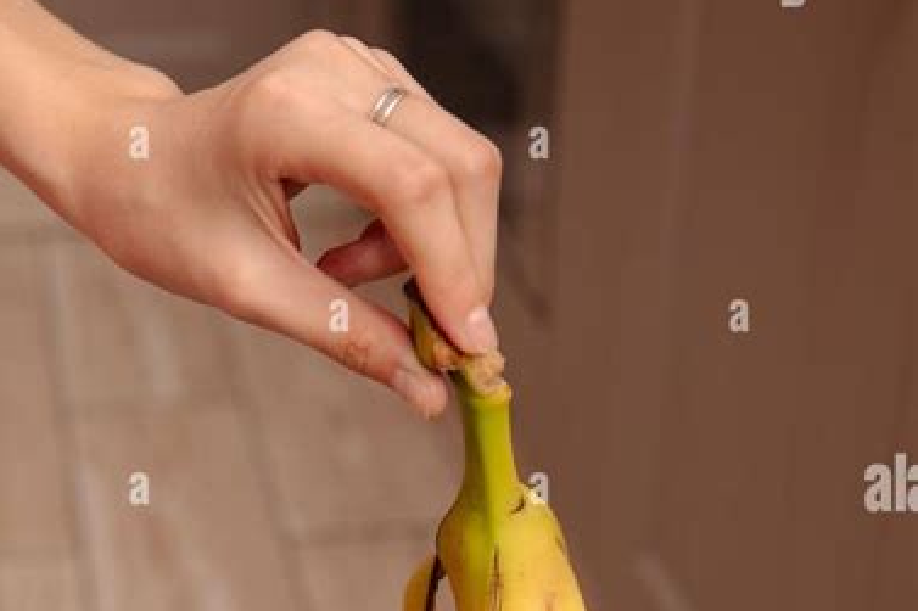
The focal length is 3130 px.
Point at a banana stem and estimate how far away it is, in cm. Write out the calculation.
Pixel: (476, 415)
Edge pixels: (410, 281), (510, 512)
Size in the image = √((510 − 410)² + (512 − 281)²) = 252 px
Physical size ≈ 5.7 cm
Distance from the camera = focal length × physical size / size in the image = 3130 × 5.7 / 252 = 70.8 cm
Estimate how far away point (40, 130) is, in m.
0.77
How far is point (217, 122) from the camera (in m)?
0.71
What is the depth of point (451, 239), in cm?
68.2
